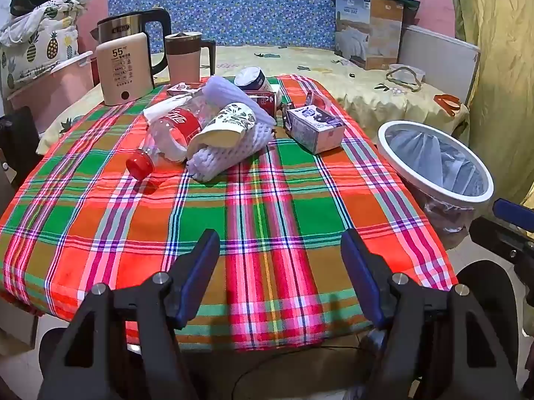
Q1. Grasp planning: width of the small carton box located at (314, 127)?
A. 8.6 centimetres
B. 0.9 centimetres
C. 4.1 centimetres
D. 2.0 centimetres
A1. A.

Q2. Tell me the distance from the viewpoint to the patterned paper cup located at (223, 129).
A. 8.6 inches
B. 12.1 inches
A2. A.

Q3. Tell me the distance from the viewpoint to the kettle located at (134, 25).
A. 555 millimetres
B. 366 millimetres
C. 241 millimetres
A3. B.

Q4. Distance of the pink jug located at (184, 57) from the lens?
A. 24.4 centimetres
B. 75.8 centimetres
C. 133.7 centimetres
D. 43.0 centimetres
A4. D.

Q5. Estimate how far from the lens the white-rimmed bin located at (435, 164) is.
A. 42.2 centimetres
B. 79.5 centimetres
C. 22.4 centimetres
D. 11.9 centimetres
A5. A.

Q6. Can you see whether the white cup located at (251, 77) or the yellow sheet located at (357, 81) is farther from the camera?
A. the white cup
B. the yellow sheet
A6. B.

